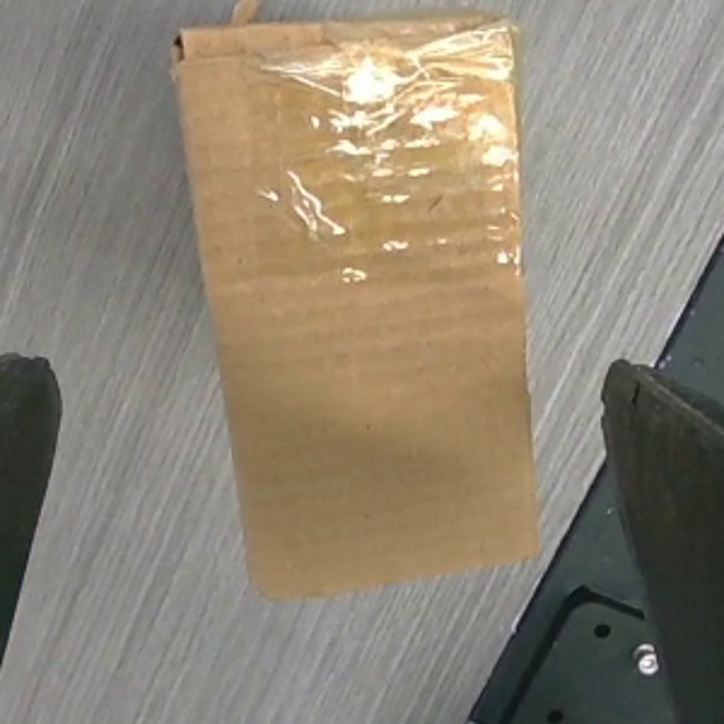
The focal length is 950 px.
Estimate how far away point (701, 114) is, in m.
0.331
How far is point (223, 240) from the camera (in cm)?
14.4
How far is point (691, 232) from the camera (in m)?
0.339
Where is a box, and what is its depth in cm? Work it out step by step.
Pixel: (351, 146)
Edges: (343, 21), (373, 585)
Size in pixels = sqrt((373 - 343)^2 + (585 - 21)^2) = 565 px
Physical size ≈ 9.1 cm
Depth = focal length * physical size / size in pixels = 950 * 9.1 / 565 = 15.3 cm
